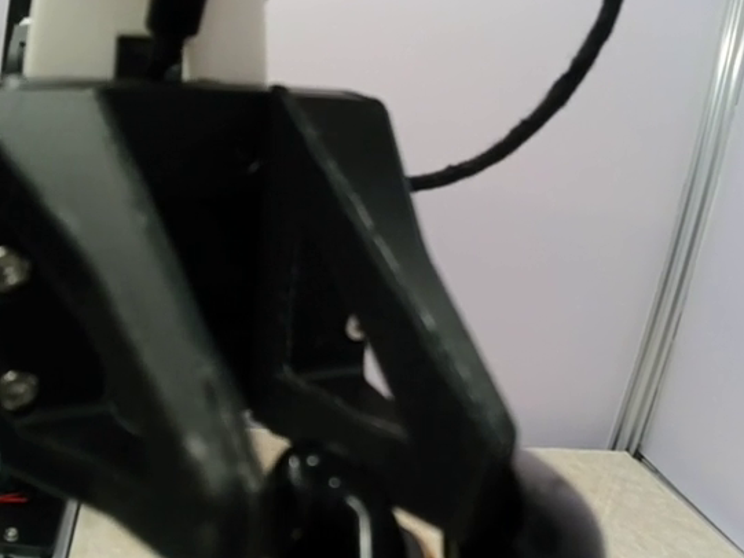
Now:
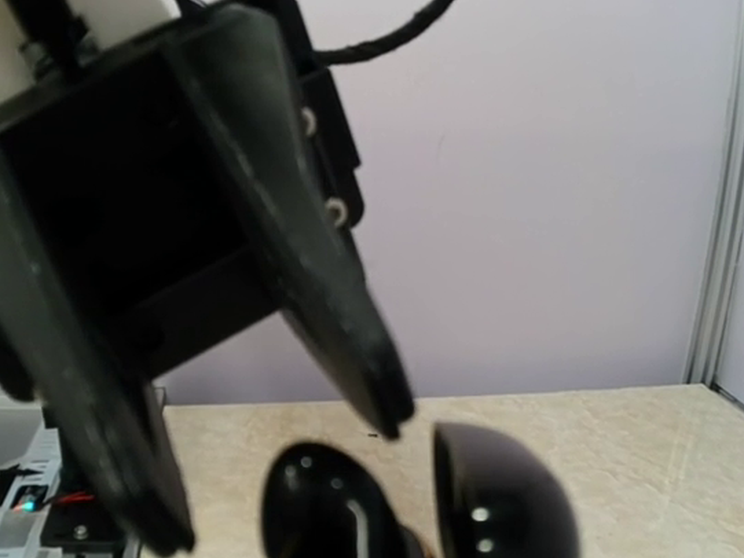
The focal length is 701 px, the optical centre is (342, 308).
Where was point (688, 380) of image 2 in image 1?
[613, 446]
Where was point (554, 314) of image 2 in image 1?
[492, 369]
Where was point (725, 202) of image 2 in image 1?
[668, 282]
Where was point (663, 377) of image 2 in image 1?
[590, 441]
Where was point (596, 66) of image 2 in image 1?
[561, 138]
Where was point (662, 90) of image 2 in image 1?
[621, 168]
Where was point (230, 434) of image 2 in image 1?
hidden
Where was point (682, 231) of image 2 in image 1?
[624, 304]
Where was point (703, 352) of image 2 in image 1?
[630, 422]
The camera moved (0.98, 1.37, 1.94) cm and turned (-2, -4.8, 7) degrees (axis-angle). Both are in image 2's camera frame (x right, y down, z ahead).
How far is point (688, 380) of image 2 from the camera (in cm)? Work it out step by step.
Match in image 1: (613, 446)
Lens distortion: too large to triangulate
Depth by eye ≈ 95.0 cm
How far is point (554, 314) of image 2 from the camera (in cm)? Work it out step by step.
Match in image 1: (492, 369)
Lens distortion: small
Corrected for the turn = (492, 369) rotated by (2, 4.8, -7) degrees = (559, 323)
Disparity in y = 323 - 314 = 9 px, too small to triangulate
Depth by eye ≈ 88.3 cm
